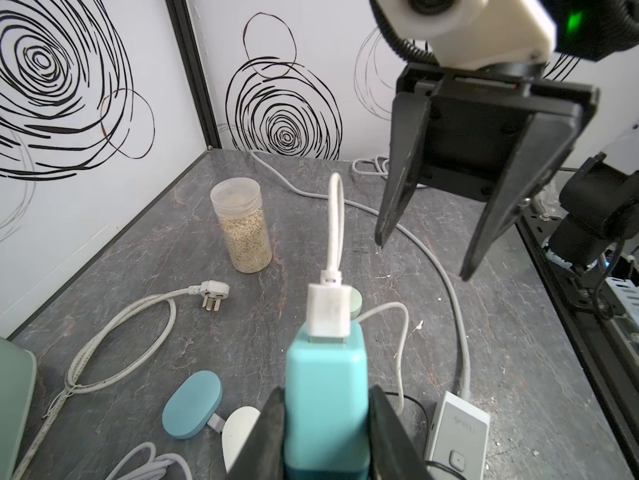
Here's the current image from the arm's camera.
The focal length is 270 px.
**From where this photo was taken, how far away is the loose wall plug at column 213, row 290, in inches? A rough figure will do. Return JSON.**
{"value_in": 14}

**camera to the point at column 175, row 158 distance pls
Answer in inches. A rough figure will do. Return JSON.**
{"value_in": 26}

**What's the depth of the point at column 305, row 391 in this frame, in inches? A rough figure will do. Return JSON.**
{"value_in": 3}

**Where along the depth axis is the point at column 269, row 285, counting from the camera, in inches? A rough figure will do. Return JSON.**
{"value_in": 16}

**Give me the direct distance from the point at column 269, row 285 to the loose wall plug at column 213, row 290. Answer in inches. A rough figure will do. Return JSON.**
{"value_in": 3}

